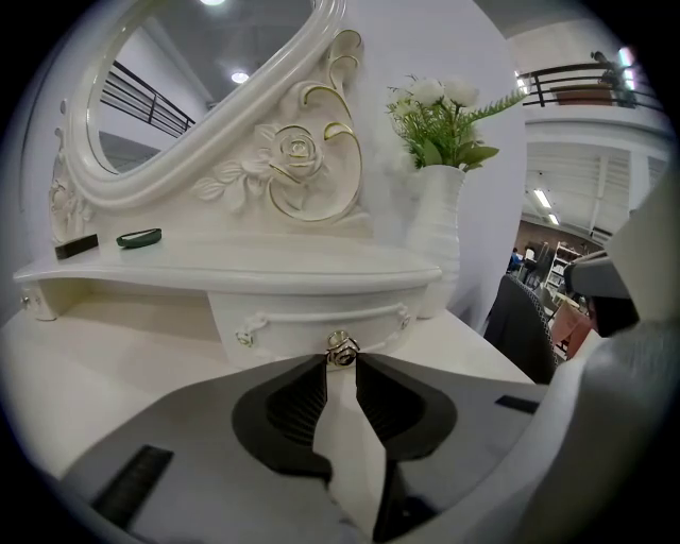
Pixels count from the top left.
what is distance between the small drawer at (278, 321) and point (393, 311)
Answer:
83 mm
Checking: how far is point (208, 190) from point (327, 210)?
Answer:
154 mm
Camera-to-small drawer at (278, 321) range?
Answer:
93 mm
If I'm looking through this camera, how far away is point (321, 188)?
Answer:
190 mm
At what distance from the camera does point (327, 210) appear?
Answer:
200 mm
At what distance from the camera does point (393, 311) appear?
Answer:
119 mm
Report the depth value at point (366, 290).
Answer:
96 mm
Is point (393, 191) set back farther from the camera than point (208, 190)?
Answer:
Yes
